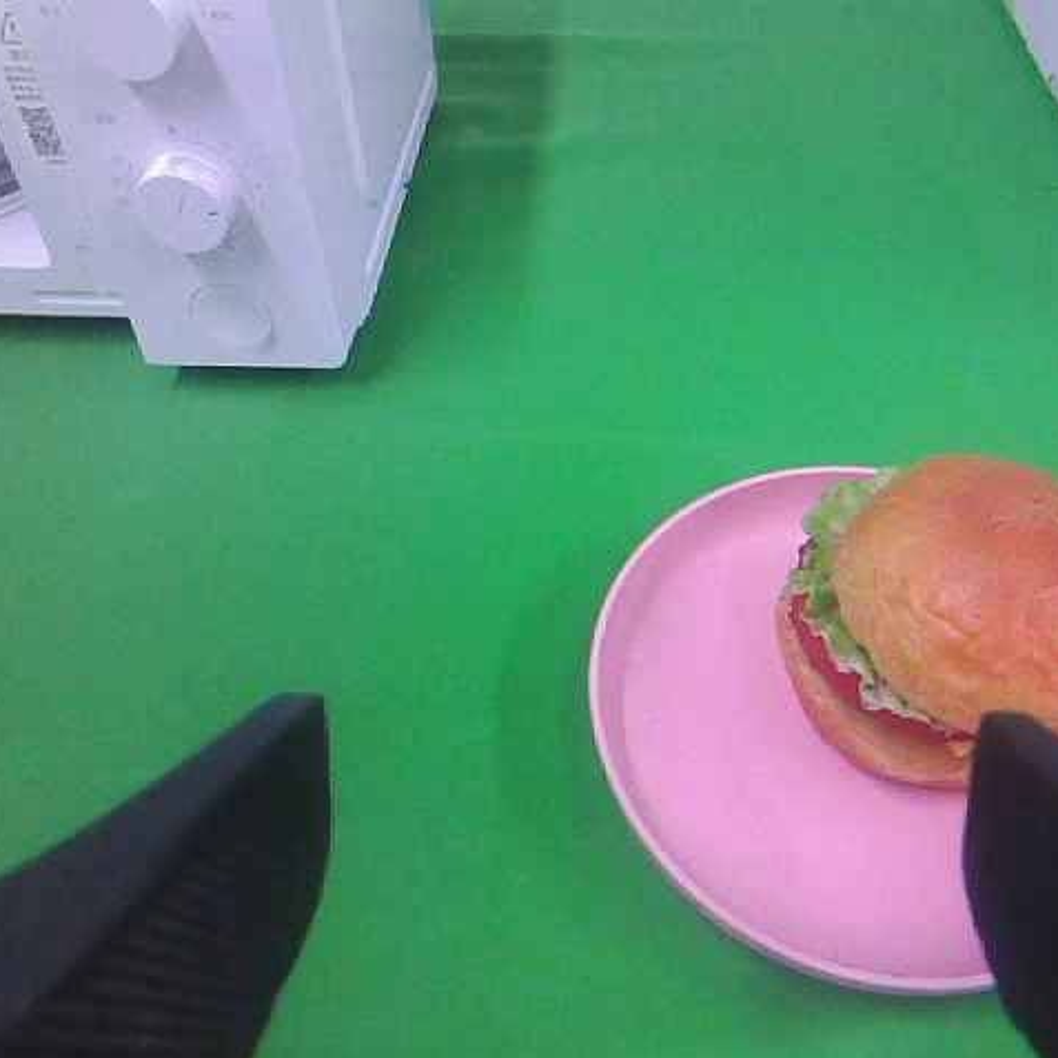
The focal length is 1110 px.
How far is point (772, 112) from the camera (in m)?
0.72
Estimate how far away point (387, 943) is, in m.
0.35
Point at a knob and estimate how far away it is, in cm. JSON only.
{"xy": [131, 38], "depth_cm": 39.5}
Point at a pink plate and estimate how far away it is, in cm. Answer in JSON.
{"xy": [826, 863], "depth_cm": 36.0}
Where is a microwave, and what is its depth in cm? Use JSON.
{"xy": [185, 167], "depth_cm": 43.8}
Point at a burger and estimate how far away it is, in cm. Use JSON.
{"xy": [959, 588], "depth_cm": 33.1}
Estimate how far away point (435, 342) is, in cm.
55.6
